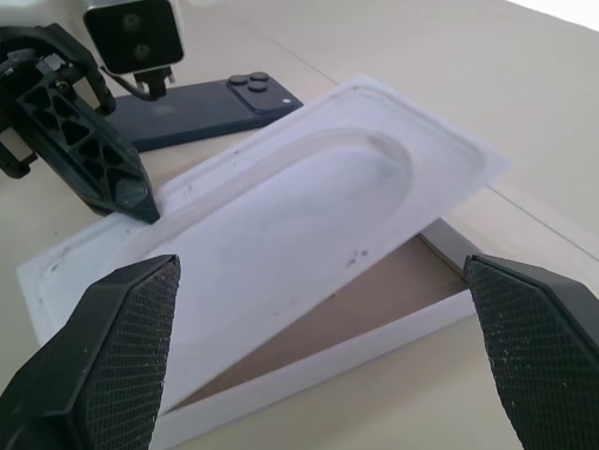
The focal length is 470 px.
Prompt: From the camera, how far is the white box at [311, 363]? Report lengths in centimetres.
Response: 19.0 cm

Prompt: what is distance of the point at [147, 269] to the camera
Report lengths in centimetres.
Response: 8.7 cm

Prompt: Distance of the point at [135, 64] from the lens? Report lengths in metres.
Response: 0.225 m

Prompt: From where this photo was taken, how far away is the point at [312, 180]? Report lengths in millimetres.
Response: 196 mm

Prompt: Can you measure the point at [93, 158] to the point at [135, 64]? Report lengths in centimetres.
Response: 7.0 cm

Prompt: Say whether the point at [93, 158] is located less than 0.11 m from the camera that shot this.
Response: No

